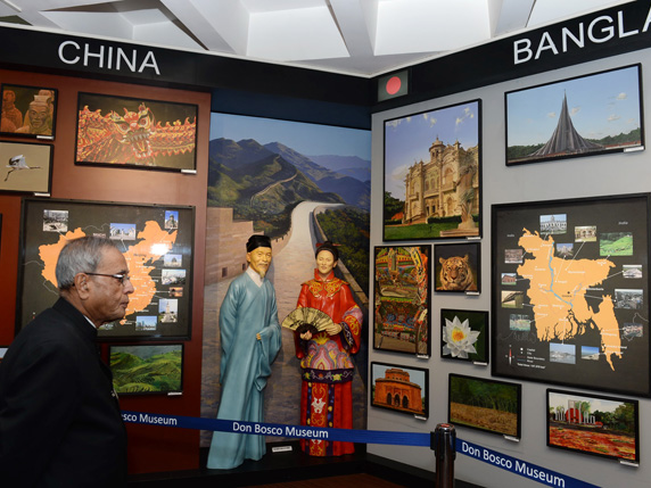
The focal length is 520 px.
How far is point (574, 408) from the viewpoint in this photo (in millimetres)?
4040

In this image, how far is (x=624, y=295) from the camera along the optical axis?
152 inches

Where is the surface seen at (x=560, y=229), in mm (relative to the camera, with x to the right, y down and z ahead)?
(1911, -121, 4216)

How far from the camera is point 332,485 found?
4.82m

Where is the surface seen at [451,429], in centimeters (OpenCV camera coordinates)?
(74, 109, 304)

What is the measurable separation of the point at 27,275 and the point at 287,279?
257cm

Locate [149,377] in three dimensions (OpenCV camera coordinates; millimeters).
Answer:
(-1628, 1232, 4782)

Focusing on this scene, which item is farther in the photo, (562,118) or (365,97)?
(365,97)

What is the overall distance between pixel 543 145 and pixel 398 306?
1996 millimetres

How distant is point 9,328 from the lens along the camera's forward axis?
4492 millimetres

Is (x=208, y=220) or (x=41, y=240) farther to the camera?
(x=208, y=220)

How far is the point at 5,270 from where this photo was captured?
4.52 m

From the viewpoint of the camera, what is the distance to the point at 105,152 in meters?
4.80

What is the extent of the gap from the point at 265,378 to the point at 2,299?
2.46 m

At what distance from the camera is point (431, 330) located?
4.94 m

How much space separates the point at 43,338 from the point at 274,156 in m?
4.41

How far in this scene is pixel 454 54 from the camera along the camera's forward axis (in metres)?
4.79

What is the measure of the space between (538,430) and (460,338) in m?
0.97

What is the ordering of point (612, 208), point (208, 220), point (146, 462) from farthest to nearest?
point (208, 220), point (146, 462), point (612, 208)

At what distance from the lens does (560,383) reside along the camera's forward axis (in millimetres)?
4102

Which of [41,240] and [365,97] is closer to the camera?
[41,240]

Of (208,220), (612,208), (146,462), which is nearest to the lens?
(612,208)

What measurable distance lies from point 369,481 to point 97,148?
13.3 feet
